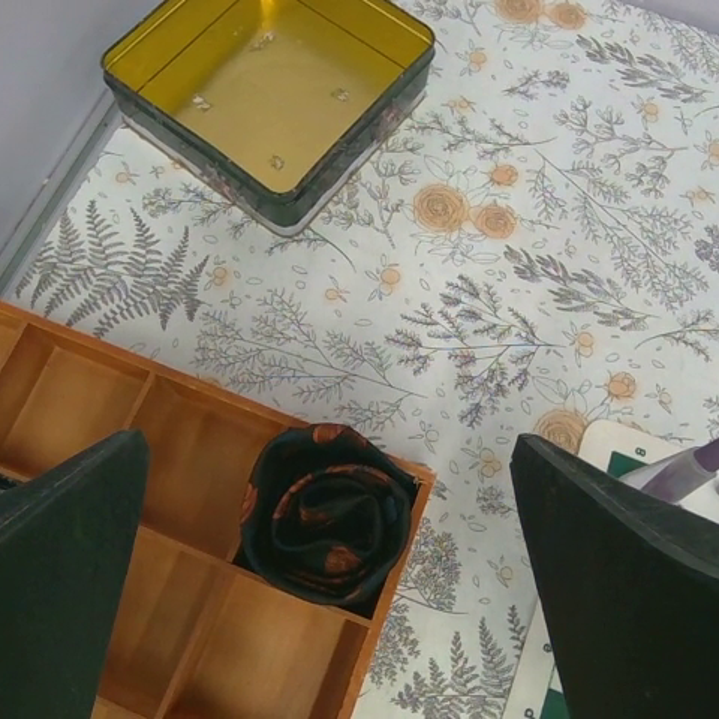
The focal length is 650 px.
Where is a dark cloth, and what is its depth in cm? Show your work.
Pixel: (327, 505)
Endpoints: (288, 590), (364, 438)
Apparent size = sqrt((364 - 288)^2 + (590 - 438)^2) = 170 px
Actual size ≈ 8.6 cm
Distance = focal length * actual size / apparent size = 650 * 8.6 / 170 = 32.9 cm
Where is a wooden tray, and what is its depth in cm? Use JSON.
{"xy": [204, 617], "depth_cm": 34.8}
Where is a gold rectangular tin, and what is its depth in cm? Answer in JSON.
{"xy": [265, 86], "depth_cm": 48.9}
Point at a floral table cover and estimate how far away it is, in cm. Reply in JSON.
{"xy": [644, 240], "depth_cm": 45.8}
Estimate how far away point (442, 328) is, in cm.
43.5
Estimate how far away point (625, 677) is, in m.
0.09
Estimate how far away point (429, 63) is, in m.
0.45
